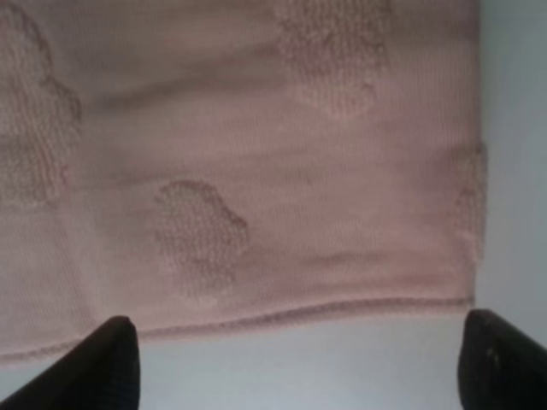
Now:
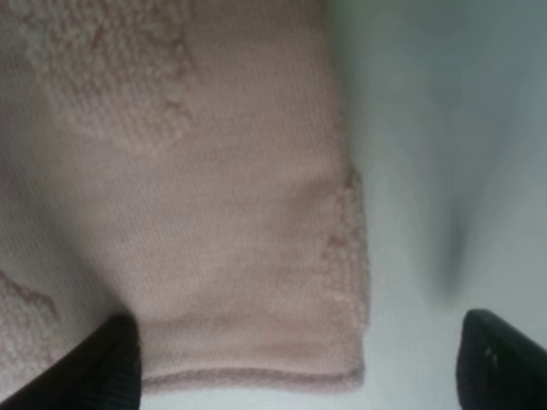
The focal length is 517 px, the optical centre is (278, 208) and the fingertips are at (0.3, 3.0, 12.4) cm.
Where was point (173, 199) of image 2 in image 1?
[349, 156]
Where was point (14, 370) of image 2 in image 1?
[208, 279]
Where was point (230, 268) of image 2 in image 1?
[381, 214]
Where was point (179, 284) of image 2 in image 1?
[340, 226]
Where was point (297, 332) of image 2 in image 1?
[432, 264]
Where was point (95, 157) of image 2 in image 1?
[305, 119]
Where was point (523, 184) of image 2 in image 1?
out of view
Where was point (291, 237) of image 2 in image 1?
[434, 189]
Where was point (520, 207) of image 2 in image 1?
out of view
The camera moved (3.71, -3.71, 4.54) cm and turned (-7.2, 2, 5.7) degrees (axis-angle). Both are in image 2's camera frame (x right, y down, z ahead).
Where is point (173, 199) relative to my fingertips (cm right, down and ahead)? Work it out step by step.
In image 1: (349, 156)
Lens distortion: small
Corrected for the turn = (349, 156) rotated by (7.2, -2, -5.7) degrees = (323, 84)
Shift in x = 323 − 173 = 150 px
Pixels from centre = 323 − 278 = 45 px
Depth = (focal length × move right − pixels from centre × move ahead) / shift = (517 × 3.71 − 45 × 4.54) / 150 = (1918.07 − 204.3) / 150 = 1713.77 / 150 = 11.4 cm
Right of the camera = (x − centre x) × depth / focal length = (173 − 278) × 11.4 / 517 = -2.3 cm
Down from the camera = (y − centre y) × depth / focal length = (199 − 208) × 11.4 / 517 = -0.2 cm
From the fingertips = (right, down, depth) − fingertips = (-2.3, -0.2, 11.4) − (0.3, 3.0, 12.4) = (-2.6, -3.2, -1.0) cm
If I closed now, would that point be between the fingertips? no
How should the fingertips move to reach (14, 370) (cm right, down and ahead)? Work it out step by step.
In image 1: (208, 279)
Lens distortion: small
Corrected for the turn = (208, 279) rotated by (7.2, -2, -5.7) degrees = (194, 221)
Shift in x = 194 − 14 = 180 px
Pixels from centre = 194 − 278 = -84 px
Depth = (focal length × move right − pixels from centre × move ahead) / shift = (517 × 3.71 − (-84) × 4.54) / 180 = (1918.07 − (-381.36)) / 180 = 2299.43 / 180 = 12.8 cm
Right of the camera = (x − centre x) × depth / focal length = (14 − 278) × 12.8 / 517 = -6.5 cm
Down from the camera = (y − centre y) × depth / focal length = (370 − 208) × 12.8 / 517 = 4.0 cm
From the fingertips = (right, down, depth) − fingertips = (-6.5, 4.0, 12.8) − (0.3, 3.0, 12.4) = (-6.8, 1.0, 0.4) cm
If I closed now, would that point be between the fingertips? no
